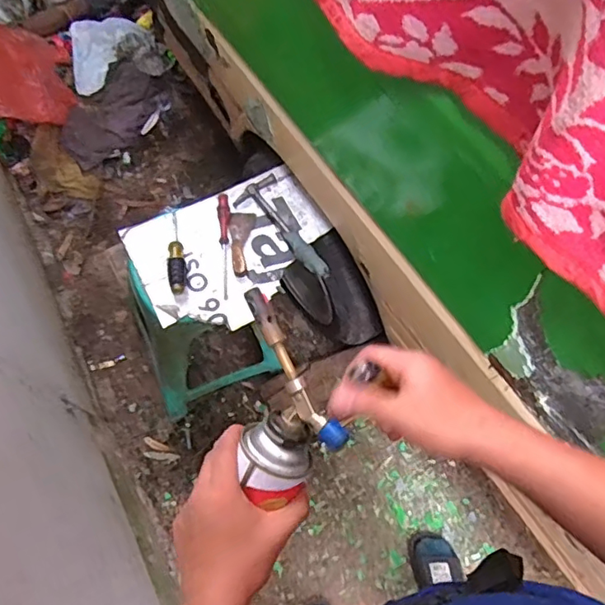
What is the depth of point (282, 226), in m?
1.061
